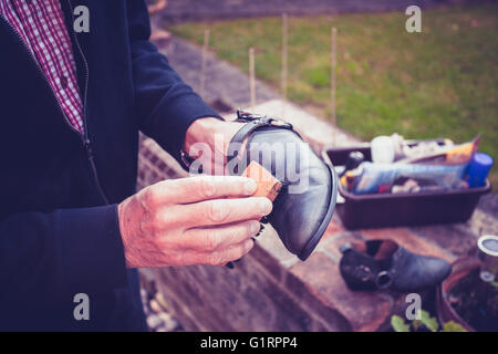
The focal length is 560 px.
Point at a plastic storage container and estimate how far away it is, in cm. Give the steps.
Position in the image: (402, 201)
Opposite edges: (340, 193), (473, 210)
Apparent size = sqrt((473 - 340)^2 + (210 - 193)^2) = 134 px
True size: about 28.7 cm
Distance = focal length * true size / apparent size = 560 * 28.7 / 134 = 119.9 cm
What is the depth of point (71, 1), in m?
0.82
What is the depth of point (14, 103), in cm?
78.1
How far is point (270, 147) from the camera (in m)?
0.81
